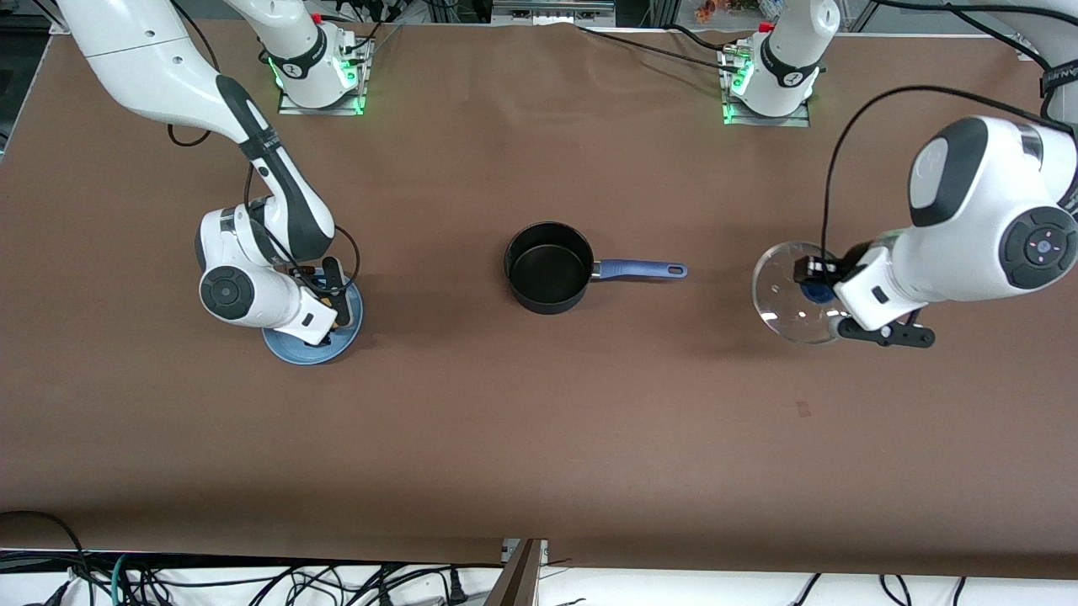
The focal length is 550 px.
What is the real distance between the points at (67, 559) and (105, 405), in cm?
26.8
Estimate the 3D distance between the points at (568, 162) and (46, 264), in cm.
111.2
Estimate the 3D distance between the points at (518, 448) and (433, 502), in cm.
18.0
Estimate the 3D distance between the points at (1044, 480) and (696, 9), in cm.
191.8
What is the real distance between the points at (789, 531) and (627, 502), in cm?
28.8
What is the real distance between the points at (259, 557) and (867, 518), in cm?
107.7
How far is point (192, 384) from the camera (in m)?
1.056
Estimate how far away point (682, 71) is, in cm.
128.7
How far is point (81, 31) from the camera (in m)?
0.595
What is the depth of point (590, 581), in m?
0.951
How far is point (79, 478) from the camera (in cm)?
100.0
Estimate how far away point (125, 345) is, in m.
1.079
